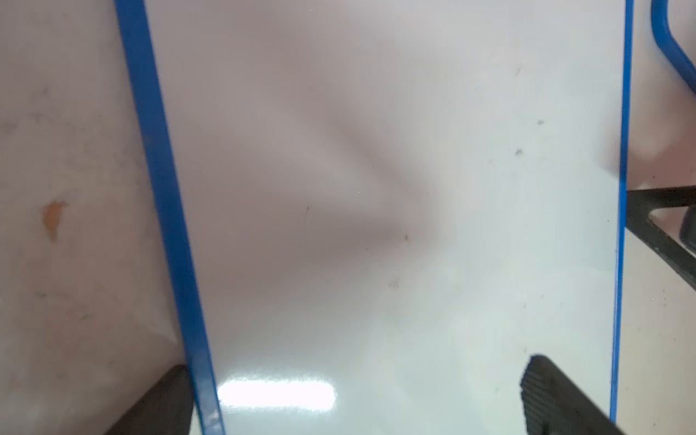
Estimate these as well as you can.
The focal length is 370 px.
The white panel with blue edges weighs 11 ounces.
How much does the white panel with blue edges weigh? The white panel weighs 11 ounces.
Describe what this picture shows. A close view of a glossy white panel with blue edging and a few small dark specks, with dark gripper tips at the bottom corners and a black bracket-like object at the right.
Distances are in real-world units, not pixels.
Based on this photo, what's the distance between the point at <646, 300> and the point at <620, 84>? Approximately 0.133m
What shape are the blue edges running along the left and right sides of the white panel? They are long, narrow strips that look nearly straight.
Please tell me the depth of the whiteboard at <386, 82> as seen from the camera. Approximately 0.113m
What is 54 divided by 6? 54 divided by 6 is 9.
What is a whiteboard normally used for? Writing and drawing with erasable markers
